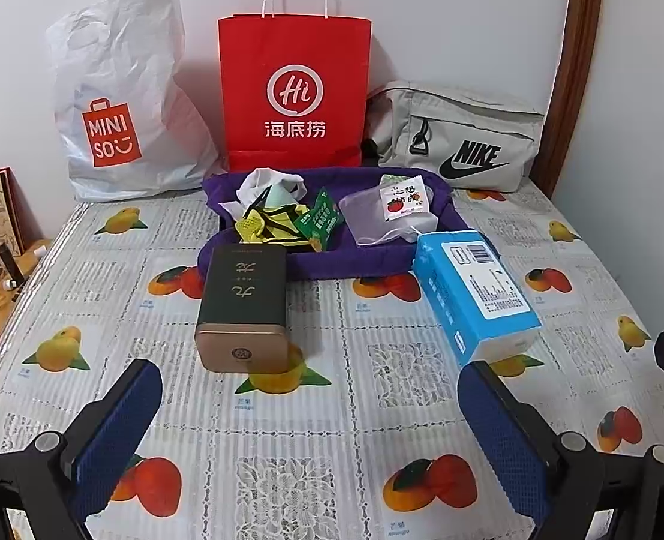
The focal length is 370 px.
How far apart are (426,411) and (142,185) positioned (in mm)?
498

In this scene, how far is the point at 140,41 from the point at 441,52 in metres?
0.540

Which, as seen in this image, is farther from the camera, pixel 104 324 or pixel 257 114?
pixel 257 114

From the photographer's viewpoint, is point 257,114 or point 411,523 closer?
point 411,523

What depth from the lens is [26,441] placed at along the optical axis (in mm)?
228

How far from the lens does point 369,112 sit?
24.58 inches

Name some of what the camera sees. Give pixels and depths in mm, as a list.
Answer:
- fruit-print desk (293, 497): 251 mm
- purple fabric tray (346, 260): 422 mm

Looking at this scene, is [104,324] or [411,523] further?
[104,324]

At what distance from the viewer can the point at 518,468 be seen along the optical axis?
72 mm

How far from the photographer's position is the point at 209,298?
0.320 meters

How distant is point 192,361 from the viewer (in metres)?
0.337

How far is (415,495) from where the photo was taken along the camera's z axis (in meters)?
0.258

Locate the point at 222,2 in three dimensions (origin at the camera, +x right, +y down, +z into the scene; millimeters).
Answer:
(-181, -459, 488)

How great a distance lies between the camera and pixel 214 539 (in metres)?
0.215

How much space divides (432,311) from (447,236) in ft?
0.296

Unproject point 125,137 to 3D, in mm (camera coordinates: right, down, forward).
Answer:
(-288, -186, 434)

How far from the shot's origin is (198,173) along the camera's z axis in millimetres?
544

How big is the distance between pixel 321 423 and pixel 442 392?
4.79 inches
